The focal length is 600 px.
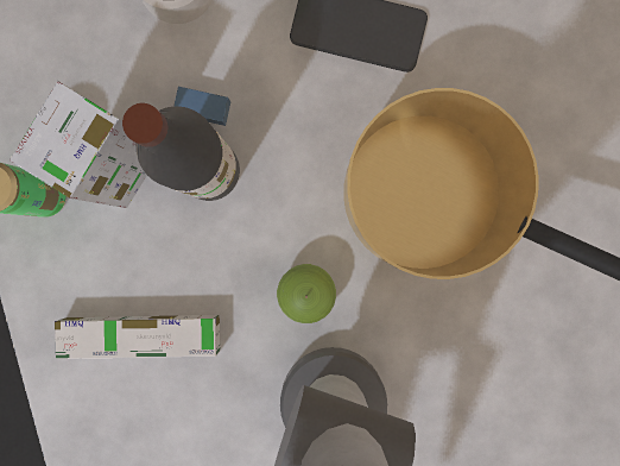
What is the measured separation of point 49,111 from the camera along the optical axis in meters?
0.57

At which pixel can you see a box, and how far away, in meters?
[137,337], 0.709 meters

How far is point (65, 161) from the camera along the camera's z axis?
567mm

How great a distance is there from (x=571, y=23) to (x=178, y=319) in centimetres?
59.9

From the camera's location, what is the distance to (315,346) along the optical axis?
745 millimetres

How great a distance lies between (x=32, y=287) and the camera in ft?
2.44

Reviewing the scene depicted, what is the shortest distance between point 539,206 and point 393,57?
0.26 metres

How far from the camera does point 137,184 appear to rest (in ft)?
2.40

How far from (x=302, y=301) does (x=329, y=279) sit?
0.04 metres

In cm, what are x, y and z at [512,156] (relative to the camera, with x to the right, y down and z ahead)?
(22.7, -8.6, 68.1)

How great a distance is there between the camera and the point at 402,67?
0.74 m

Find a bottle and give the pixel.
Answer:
[182,151]

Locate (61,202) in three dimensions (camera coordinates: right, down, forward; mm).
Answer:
(-304, -37, 730)

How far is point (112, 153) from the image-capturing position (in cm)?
60.2

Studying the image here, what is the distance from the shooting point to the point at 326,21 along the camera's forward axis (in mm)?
741

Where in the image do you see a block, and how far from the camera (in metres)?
[204,104], 0.722 metres

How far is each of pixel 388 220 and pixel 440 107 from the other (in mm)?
146
